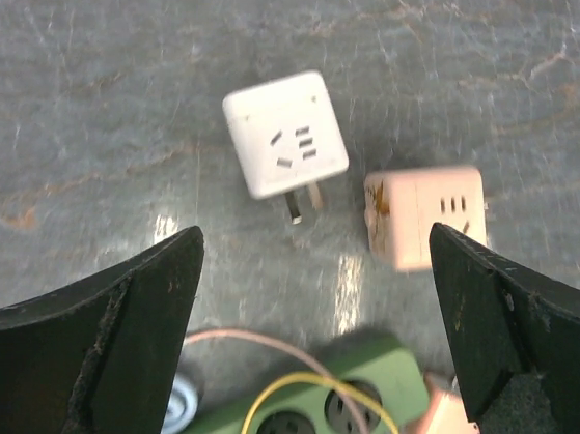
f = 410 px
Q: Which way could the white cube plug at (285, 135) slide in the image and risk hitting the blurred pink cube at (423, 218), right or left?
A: right
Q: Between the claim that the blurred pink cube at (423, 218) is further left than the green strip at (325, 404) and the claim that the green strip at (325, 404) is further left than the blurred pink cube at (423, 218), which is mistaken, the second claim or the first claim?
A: the first claim
